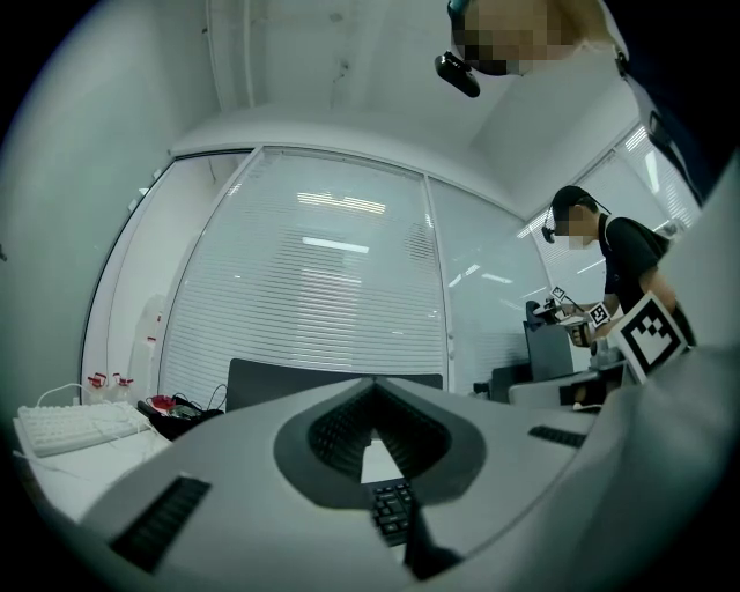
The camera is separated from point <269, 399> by 18.9 inches.
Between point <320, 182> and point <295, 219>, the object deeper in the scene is point <320, 182>.
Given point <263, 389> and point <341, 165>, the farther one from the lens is point <341, 165>.
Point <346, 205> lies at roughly 35.1 inches from the camera.
